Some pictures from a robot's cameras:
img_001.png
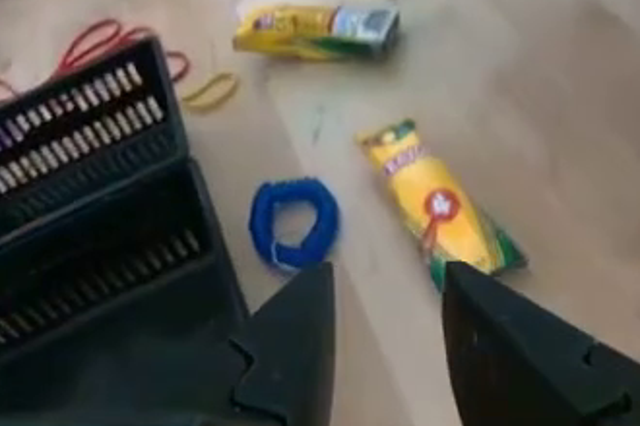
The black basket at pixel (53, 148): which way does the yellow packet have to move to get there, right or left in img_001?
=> left
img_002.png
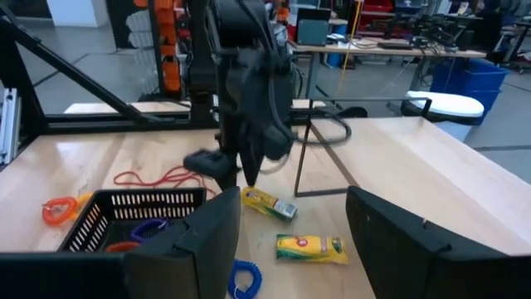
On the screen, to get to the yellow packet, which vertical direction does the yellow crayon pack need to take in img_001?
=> down
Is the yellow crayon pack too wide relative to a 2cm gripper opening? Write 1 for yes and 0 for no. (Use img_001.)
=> 1
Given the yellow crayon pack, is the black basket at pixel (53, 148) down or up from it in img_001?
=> down
